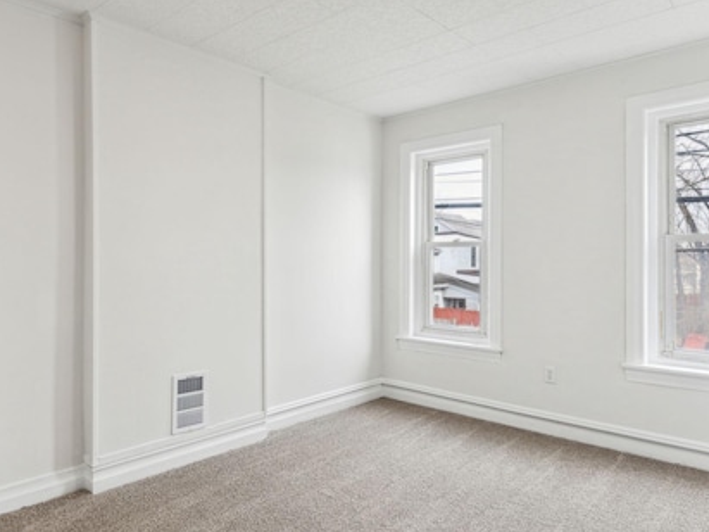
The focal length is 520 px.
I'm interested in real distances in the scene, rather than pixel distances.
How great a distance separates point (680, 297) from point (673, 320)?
0.15 metres

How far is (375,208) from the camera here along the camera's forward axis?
488 cm

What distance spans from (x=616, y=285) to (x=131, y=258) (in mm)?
3157

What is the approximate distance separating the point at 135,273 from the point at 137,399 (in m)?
0.73

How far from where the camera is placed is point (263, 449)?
344 centimetres

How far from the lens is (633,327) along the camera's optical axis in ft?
12.2

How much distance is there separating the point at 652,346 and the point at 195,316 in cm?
300

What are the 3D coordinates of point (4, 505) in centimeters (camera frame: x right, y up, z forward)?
(-173, -118, 236)

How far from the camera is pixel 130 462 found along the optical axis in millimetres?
2821

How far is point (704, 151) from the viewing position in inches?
144

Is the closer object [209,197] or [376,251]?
[209,197]

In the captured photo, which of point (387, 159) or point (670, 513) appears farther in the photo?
point (387, 159)

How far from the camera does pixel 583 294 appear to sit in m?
3.90

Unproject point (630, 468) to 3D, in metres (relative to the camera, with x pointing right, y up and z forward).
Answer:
(1.65, -1.23, 3.43)

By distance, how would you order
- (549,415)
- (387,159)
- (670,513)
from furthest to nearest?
(387,159)
(549,415)
(670,513)

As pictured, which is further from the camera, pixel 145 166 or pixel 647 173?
pixel 647 173

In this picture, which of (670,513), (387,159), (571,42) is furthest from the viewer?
(387,159)

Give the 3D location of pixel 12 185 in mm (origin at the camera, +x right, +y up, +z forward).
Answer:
(-1726, 406, 2410)

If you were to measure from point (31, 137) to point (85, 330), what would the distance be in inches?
41.8

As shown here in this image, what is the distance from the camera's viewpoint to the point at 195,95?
322 centimetres

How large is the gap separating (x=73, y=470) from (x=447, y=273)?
3.29 m

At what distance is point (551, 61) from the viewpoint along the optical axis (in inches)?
146

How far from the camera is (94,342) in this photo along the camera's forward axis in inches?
105
